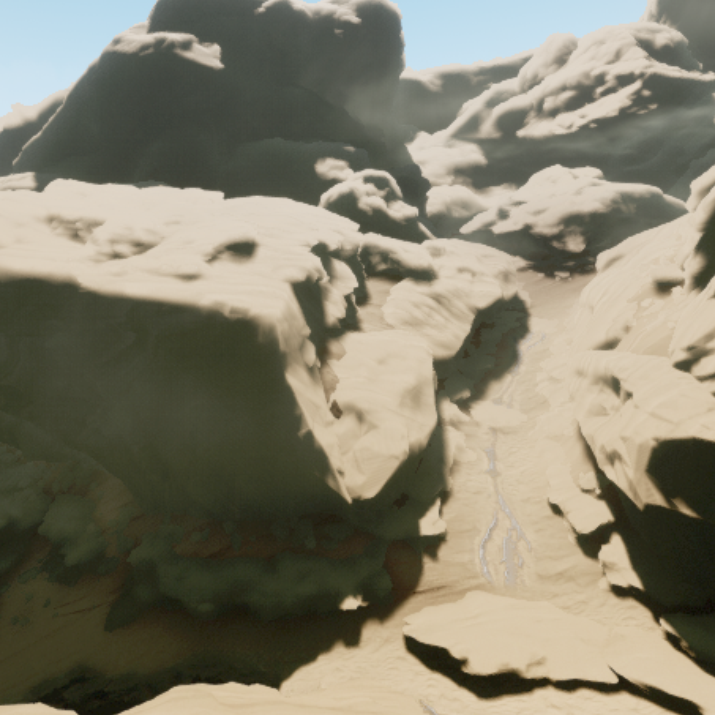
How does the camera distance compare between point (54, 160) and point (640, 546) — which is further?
point (54, 160)

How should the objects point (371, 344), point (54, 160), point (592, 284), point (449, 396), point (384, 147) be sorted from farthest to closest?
1. point (384, 147)
2. point (54, 160)
3. point (592, 284)
4. point (449, 396)
5. point (371, 344)

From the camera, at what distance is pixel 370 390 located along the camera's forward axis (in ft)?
74.7

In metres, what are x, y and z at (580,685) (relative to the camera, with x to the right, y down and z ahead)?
(5.97, 8.87, 15.28)

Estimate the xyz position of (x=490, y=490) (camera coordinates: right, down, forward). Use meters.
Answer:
(5.45, 5.46, 22.44)

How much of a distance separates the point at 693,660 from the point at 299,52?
69.8 meters

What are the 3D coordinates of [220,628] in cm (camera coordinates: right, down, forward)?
(-473, 911, 1756)

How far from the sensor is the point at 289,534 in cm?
1966

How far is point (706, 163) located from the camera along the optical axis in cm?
6198

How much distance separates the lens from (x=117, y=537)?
836 inches

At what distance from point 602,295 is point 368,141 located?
134 feet

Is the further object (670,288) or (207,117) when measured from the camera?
(207,117)

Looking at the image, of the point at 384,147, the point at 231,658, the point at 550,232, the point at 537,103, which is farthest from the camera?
the point at 537,103

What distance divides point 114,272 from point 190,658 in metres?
15.6

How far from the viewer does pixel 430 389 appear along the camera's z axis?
24673 millimetres

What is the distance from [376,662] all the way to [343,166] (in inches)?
1703

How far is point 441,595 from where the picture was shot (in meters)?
18.2

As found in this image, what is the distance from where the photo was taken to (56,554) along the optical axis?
22.3 meters

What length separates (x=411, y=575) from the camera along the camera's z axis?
18583 millimetres

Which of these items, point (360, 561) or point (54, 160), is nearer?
point (360, 561)

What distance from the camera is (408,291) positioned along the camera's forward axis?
32.9 metres

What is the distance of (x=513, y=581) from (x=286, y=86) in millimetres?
58646

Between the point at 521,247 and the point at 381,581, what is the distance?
4109cm
